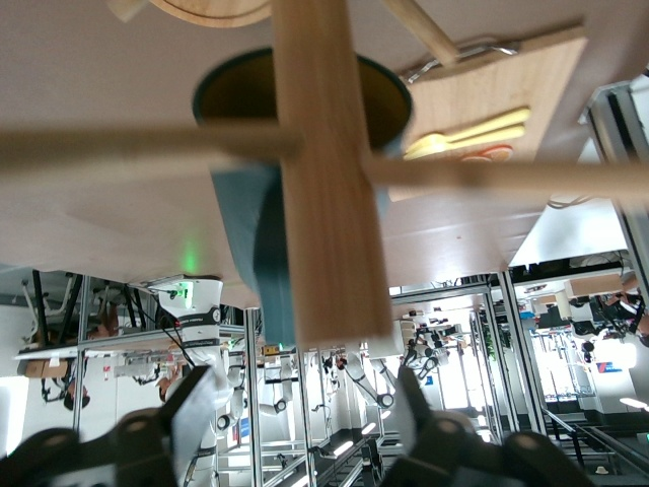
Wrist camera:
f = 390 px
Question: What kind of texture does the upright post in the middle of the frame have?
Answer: Wood grain

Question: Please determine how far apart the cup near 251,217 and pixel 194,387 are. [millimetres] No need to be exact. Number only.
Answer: 62

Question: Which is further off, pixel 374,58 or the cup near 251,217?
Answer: pixel 374,58

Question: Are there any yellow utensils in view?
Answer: Yes, there are.

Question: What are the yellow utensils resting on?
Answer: The yellow utensils are on a wooden board.

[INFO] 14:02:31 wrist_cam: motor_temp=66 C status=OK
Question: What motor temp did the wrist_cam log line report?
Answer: 66 C

